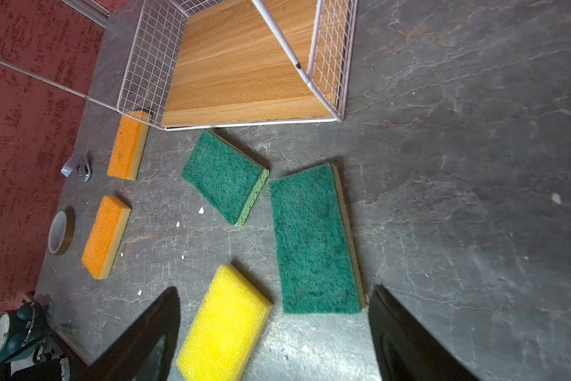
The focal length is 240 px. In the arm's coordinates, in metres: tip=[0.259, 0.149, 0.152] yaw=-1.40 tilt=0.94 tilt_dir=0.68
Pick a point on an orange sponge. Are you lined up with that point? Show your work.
Orange sponge: pixel (132, 131)
Where the gripper would land if lowered straight down: (355, 274)
Gap right in the image ≈ -0.363 m
Gap up in the image ≈ 0.205 m
Image right, in the arm's axes = (cos(yaw), sin(yaw)) = (cos(-1.40), sin(-1.40)) = (0.170, -0.985)
Image up, in the arm's axes = (-sin(yaw), cos(yaw)) = (0.985, 0.170)
Move = gap right * image right + gap up * image up = -0.363 * (0.170, -0.985) + 0.205 * (0.985, 0.170) = (0.140, 0.392) m
Goal = tip + move = (0.259, 0.149) + (0.140, 0.392) = (0.399, 0.541) m
Length of the move = sqrt(0.140^2 + 0.392^2) = 0.416 m
Lined up (within 0.02 m)? 0.416 >= 0.02, so no
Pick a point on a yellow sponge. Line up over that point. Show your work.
Yellow sponge: pixel (233, 314)
Where the gripper would land if lowered straight down: (355, 274)
Gap right in the image ≈ -0.126 m
Gap up in the image ≈ -0.041 m
Image right, in the arm's axes = (cos(yaw), sin(yaw)) = (cos(-1.40), sin(-1.40)) = (0.170, -0.985)
Image up, in the arm's axes = (-sin(yaw), cos(yaw)) = (0.985, 0.170)
Move = gap right * image right + gap up * image up = -0.126 * (0.170, -0.985) + (-0.041) * (0.985, 0.170) = (-0.062, 0.117) m
Goal = tip + move = (0.259, 0.149) + (-0.062, 0.117) = (0.197, 0.266) m
Length of the move = sqrt((-0.062)^2 + 0.117^2) = 0.132 m
Lined up before moving (within 0.02 m)? 0.132 >= 0.02, so no
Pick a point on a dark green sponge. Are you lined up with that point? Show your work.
Dark green sponge: pixel (316, 254)
Where the gripper would land if lowered straight down: (355, 274)
Gap right in the image ≈ -0.032 m
Gap up in the image ≈ 0.014 m
Image right, in the arm's axes = (cos(yaw), sin(yaw)) = (cos(-1.40), sin(-1.40)) = (0.170, -0.985)
Image up, in the arm's axes = (-sin(yaw), cos(yaw)) = (0.985, 0.170)
Move = gap right * image right + gap up * image up = -0.032 * (0.170, -0.985) + 0.014 * (0.985, 0.170) = (0.008, 0.034) m
Goal = tip + move = (0.259, 0.149) + (0.008, 0.034) = (0.267, 0.183) m
Length of the move = sqrt(0.008^2 + 0.034^2) = 0.035 m
Lined up (within 0.02 m)? 0.035 >= 0.02, so no
